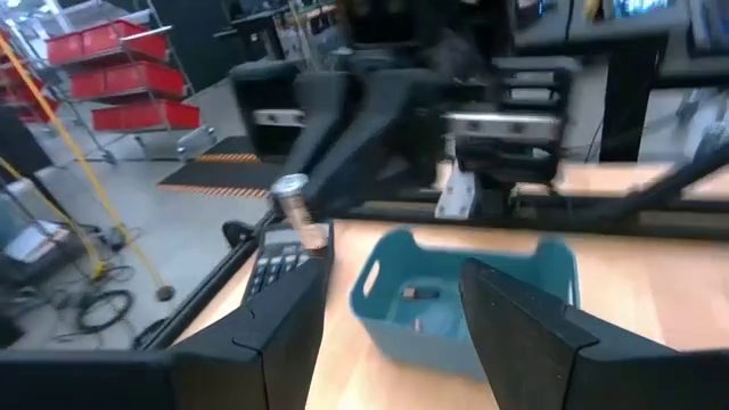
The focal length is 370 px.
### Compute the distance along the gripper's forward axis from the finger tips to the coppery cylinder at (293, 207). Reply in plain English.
In the gripper's forward direction, the gap from the tips to the coppery cylinder at (293, 207) measures 20 mm.

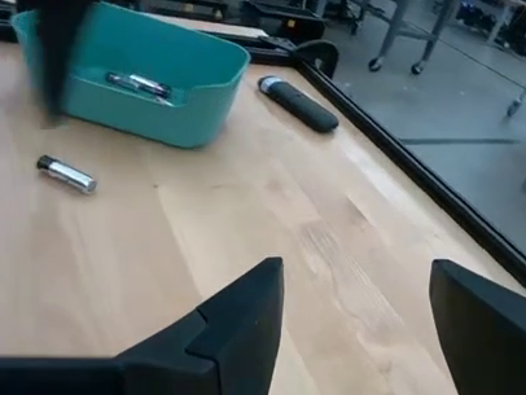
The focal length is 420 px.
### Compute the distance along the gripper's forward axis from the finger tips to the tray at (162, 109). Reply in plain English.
In the gripper's forward direction, the gap from the tips to the tray at (162, 109) measures 301 mm.

